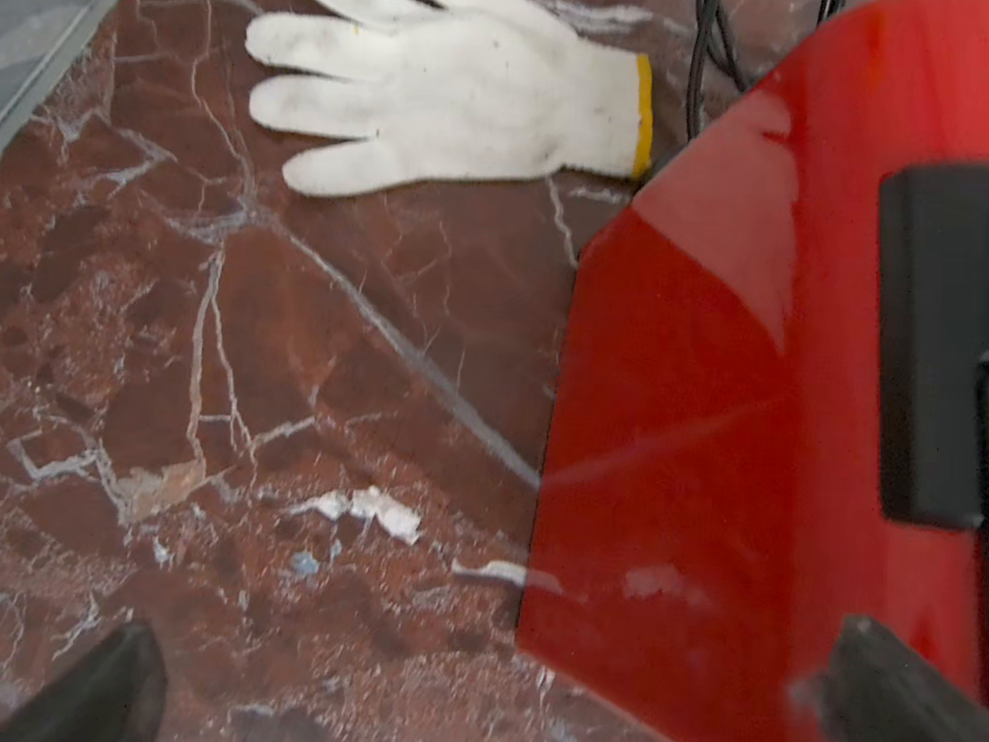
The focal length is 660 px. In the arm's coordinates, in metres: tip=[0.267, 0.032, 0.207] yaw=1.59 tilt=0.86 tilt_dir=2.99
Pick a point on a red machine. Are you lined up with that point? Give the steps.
Red machine: at (783, 356)
Going straight down, the gripper lands at: (400, 590)
Gap right in the picture ≈ 0.081 m
Gap up in the picture ≈ 0.054 m
Picture right, in the arm's axes = (cos(yaw), sin(yaw)) = (cos(1.59), sin(1.59)) = (-0.019, 1.000)
Picture up, in the arm's axes = (-sin(yaw), cos(yaw)) = (-1.000, -0.019)
Move = gap right × picture right + gap up × picture up = 0.081 × (-0.019, 1.000) + 0.054 × (-1.000, -0.019) = (-0.056, 0.080) m
Target = tip + move = (0.267, 0.032) + (-0.056, 0.080) = (0.211, 0.112) m
Length of the move = √((-0.056)² + 0.080²) = 0.098 m
Lined up (within 0.02 m)? 0.098 ≥ 0.02, so no
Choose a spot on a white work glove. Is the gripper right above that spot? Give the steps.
White work glove: at (454, 78)
Going straight down, the gripper lands at: (400, 590)
Gap right in the picture ≈ 0.015 m
Gap up in the picture ≈ 0.230 m
Picture right, in the arm's axes = (cos(yaw), sin(yaw)) = (cos(1.59), sin(1.59)) = (-0.019, 1.000)
Picture up, in the arm's axes = (-sin(yaw), cos(yaw)) = (-1.000, -0.019)
Move = gap right × picture right + gap up × picture up = 0.015 × (-0.019, 1.000) + 0.230 × (-1.000, -0.019) = (-0.230, 0.011) m
Target = tip + move = (0.267, 0.032) + (-0.230, 0.011) = (0.037, 0.043) m
Length of the move = √((-0.230)² + 0.011²) = 0.230 m
Lined up (within 0.02 m)? 0.230 ≥ 0.02, so no
